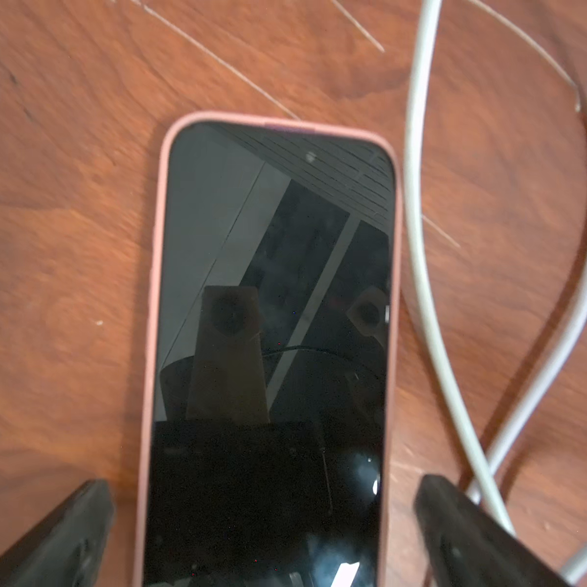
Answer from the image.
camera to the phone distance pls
109 mm
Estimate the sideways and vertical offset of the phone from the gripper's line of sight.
1 mm right, 30 mm up
